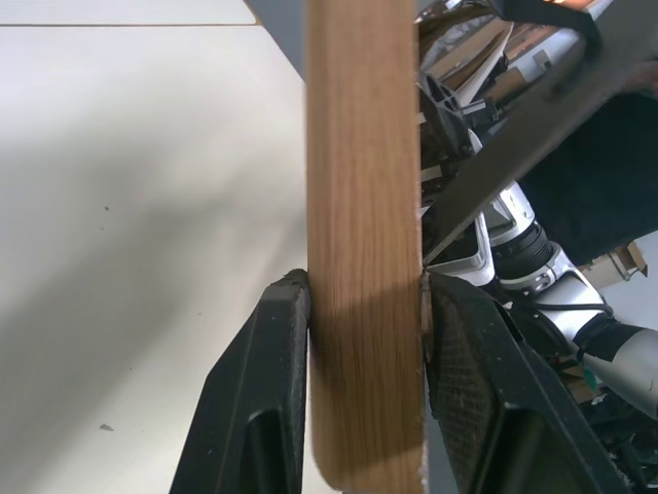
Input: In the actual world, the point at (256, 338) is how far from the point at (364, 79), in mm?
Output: 64 millimetres
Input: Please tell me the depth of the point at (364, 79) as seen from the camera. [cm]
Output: 9 centimetres
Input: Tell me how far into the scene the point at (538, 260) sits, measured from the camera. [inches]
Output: 14 inches
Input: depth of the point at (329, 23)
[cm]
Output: 9 centimetres
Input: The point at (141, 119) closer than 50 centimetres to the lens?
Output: Yes
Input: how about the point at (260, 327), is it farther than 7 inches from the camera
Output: No
